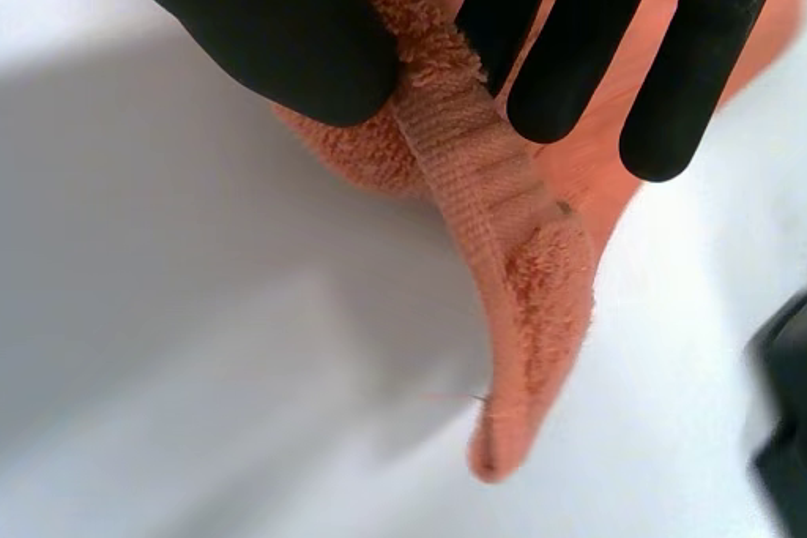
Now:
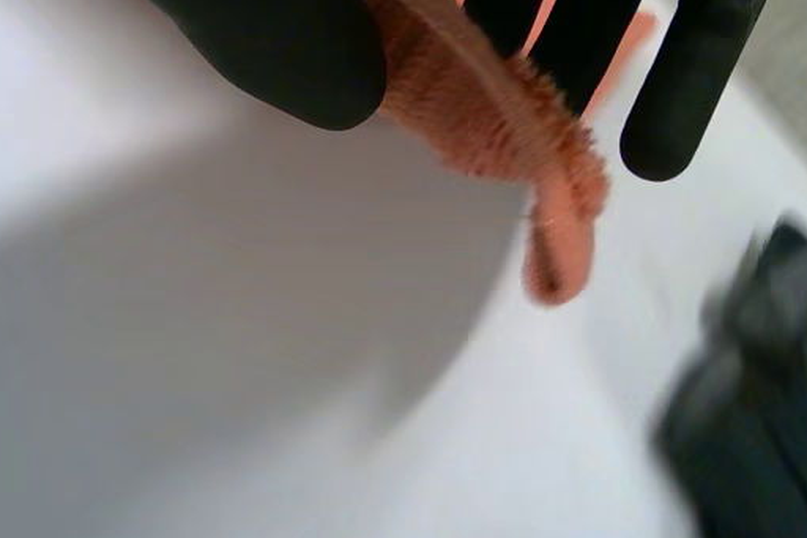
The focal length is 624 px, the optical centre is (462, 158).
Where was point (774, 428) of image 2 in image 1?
out of view
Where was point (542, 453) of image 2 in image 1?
[659, 329]
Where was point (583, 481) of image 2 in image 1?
[687, 359]
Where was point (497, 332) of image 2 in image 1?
[640, 226]
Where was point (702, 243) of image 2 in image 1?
out of view
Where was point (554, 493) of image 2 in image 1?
[662, 360]
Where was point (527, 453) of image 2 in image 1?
[647, 325]
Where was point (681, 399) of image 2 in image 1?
[784, 319]
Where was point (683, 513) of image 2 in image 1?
[762, 406]
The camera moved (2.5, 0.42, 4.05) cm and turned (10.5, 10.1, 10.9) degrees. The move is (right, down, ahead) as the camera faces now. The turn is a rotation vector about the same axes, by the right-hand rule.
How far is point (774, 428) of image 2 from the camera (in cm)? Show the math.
In image 1: out of view, so can't triangulate
Depth ≈ 19.5 cm
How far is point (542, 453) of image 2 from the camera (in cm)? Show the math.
In image 1: (659, 329)
Lens distortion: small
Without the rotation = (659, 329) rotated by (-10.5, -10.1, -10.9) degrees = (592, 417)
Shift in x = 592 - 542 = 50 px
Pixels from centre = 592 - 462 = 130 px
Depth = (focal length × move right - pixels from centre × move ahead) / shift = (624 × 2.5 - 130 × 4.05) / 50 = (1560 - 526.5) / 50 = 1033.5 / 50 = 20.7 cm
